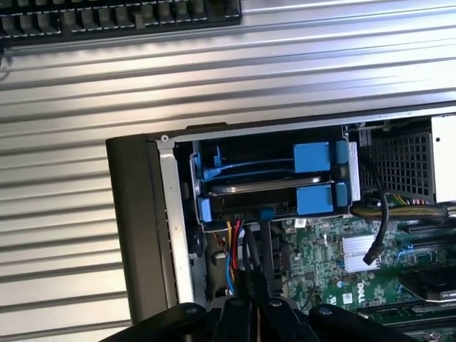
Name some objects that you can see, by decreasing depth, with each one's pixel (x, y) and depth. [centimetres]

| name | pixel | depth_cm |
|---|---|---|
| green motherboard | [323, 257] | 35.5 |
| silver heatsink | [354, 248] | 34.5 |
| black keyboard | [22, 22] | 31.4 |
| black power connector cable | [377, 247] | 27.1 |

